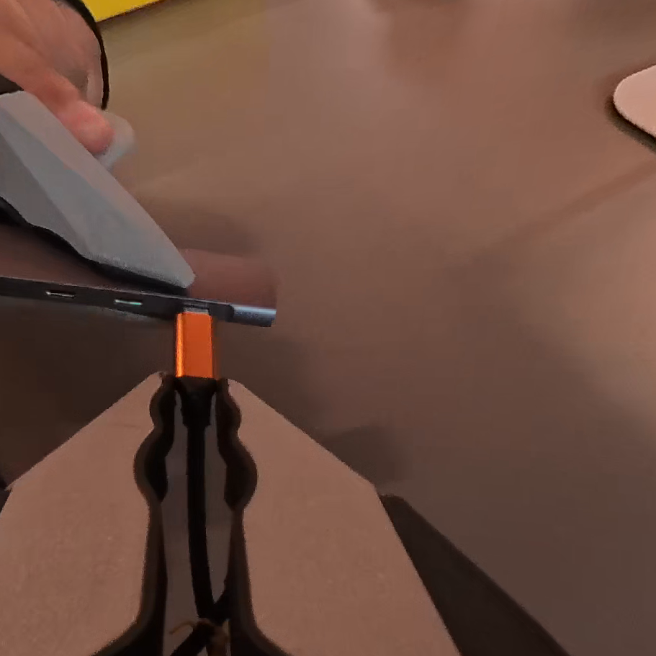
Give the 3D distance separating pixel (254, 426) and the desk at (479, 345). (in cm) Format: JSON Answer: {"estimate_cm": 16.1}
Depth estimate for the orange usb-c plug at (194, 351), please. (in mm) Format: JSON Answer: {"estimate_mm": 147}
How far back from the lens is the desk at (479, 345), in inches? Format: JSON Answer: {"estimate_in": 10.0}
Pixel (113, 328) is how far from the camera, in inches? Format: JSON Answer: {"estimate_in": 9.7}
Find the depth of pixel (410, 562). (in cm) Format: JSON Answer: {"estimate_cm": 8.2}
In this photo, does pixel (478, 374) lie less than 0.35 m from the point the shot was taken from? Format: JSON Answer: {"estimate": true}
